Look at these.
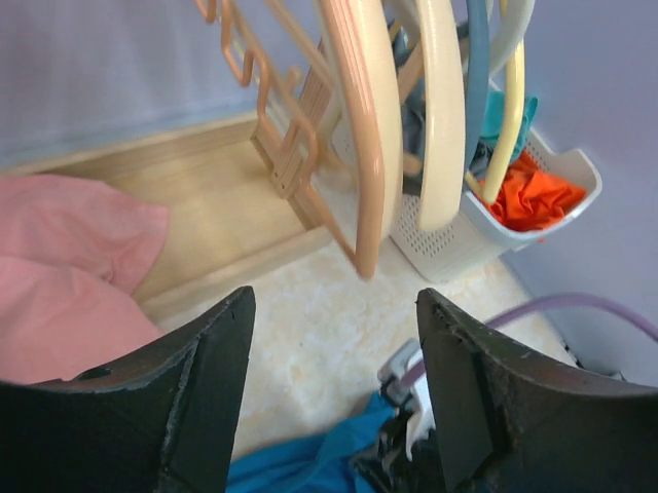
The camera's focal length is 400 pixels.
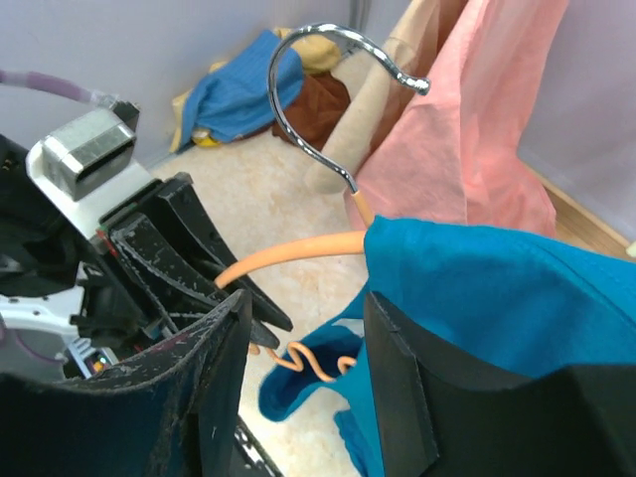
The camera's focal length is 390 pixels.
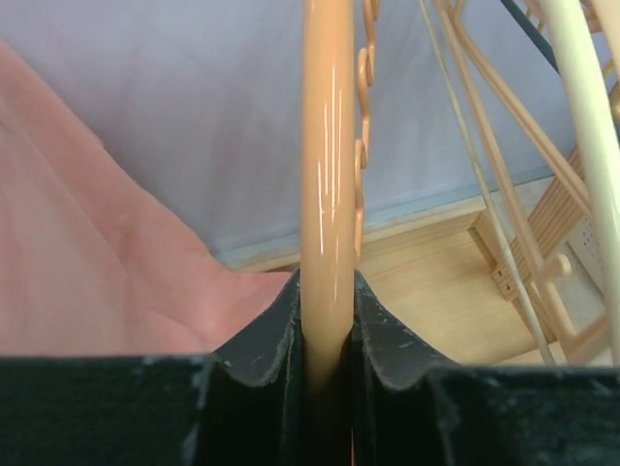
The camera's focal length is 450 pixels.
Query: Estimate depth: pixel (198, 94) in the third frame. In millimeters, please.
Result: 495
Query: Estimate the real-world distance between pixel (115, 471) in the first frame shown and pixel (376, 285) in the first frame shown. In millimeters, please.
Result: 570
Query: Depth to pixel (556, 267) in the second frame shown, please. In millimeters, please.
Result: 127
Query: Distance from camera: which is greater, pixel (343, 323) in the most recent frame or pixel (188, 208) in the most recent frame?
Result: pixel (188, 208) in the most recent frame
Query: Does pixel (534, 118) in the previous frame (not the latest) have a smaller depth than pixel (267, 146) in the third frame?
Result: nope
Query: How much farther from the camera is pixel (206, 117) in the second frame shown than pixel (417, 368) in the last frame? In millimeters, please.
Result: 650
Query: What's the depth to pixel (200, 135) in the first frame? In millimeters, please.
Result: 598
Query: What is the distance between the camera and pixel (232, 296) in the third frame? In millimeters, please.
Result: 560
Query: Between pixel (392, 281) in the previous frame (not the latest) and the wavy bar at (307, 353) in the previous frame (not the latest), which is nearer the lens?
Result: pixel (392, 281) in the previous frame (not the latest)
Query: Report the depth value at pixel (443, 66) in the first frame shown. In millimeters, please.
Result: 146
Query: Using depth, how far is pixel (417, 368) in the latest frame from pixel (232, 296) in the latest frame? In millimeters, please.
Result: 504
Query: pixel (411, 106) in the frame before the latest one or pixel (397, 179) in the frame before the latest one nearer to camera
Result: pixel (411, 106) in the frame before the latest one
